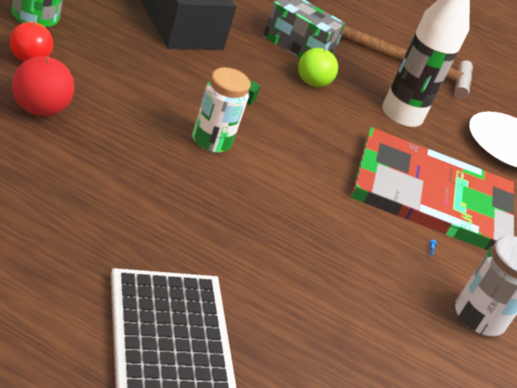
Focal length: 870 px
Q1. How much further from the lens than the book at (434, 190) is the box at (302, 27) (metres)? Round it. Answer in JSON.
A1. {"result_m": 0.2}

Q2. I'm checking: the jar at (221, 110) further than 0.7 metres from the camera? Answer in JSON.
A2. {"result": true}

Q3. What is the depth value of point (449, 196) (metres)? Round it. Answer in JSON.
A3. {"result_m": 1.3}

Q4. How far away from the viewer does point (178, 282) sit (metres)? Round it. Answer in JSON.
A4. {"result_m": 1.0}

